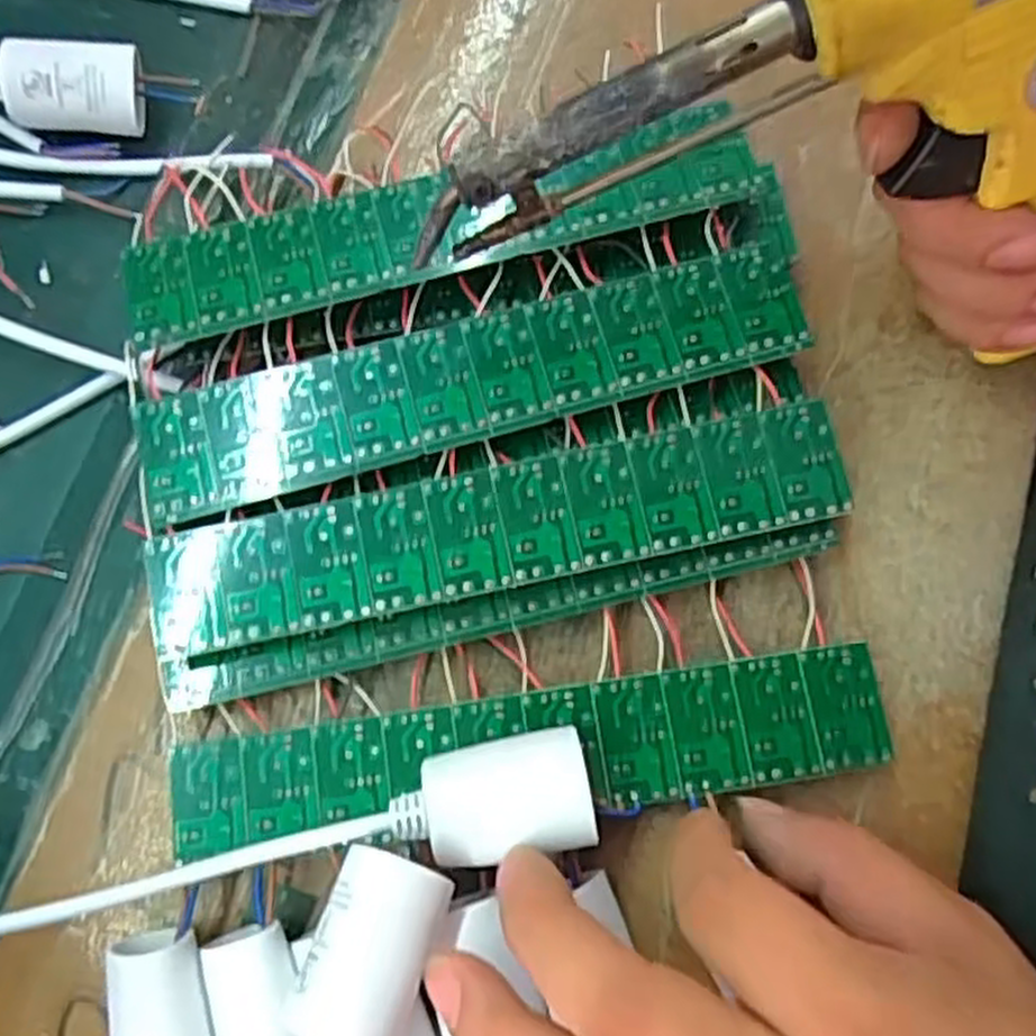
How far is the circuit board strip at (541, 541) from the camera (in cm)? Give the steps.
Edges: (154, 602), (841, 452)
Real size ≈ 20.6 cm
Size in the image = √((841 - 154)² + (602 - 452)²) = 703 px
Focal length ≈ 900 px
Distance from the camera = focal length · real size / size in the image = 900 · 20.6 / 703 = 26.4 cm
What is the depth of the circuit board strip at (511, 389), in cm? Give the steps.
Edges: (143, 469), (795, 291)
Real size ≈ 20.4 cm
Size in the image = √((795 - 143)² + (469 - 291)²) = 676 px
Distance from the camera = focal length · real size / size in the image = 900 · 20.4 / 676 = 27.2 cm
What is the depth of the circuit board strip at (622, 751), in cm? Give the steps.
Edges: (171, 814), (884, 705)
Real size ≈ 20.7 cm
Size in the image = √((884 - 171)² + (814 - 705)²) = 721 px
Distance from the camera = focal length · real size / size in the image = 900 · 20.7 / 721 = 25.8 cm
